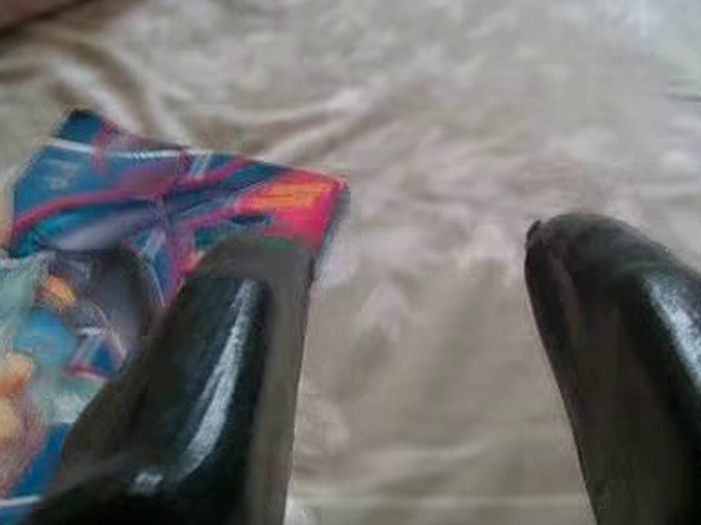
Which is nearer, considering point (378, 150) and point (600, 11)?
point (378, 150)

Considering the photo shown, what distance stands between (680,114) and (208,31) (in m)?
0.292

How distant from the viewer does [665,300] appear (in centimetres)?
6.6

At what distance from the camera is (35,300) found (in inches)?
12.44

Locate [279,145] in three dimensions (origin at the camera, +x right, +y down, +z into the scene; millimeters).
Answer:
(-38, -63, 392)

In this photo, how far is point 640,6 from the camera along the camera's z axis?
48.5cm

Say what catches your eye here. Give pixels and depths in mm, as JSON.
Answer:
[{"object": "book", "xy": [49, 323], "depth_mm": 309}]

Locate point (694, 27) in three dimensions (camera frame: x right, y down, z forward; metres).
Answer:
(0.232, -0.158, 0.469)

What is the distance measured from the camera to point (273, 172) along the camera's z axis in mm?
368

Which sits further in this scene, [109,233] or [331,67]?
[331,67]

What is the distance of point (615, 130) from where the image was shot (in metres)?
0.405

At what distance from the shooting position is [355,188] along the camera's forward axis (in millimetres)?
372

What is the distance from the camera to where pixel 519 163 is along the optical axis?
38.8 cm

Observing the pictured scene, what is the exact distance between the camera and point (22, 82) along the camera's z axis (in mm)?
419

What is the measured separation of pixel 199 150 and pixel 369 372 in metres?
0.153

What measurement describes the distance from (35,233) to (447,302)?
7.43 inches

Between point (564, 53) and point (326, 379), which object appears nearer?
point (326, 379)

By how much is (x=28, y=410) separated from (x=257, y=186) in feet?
0.468
